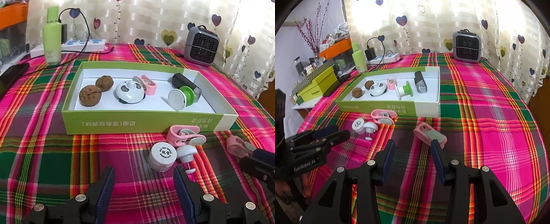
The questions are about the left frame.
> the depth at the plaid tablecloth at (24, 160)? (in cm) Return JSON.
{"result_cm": 12.3}
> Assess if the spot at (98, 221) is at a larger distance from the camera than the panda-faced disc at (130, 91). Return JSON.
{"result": false}
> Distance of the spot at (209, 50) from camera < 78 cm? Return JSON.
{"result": true}
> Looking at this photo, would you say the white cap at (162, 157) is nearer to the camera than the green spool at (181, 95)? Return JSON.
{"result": true}
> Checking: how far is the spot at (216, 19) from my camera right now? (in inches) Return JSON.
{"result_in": 21.0}
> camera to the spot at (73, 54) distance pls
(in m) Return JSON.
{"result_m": 0.382}
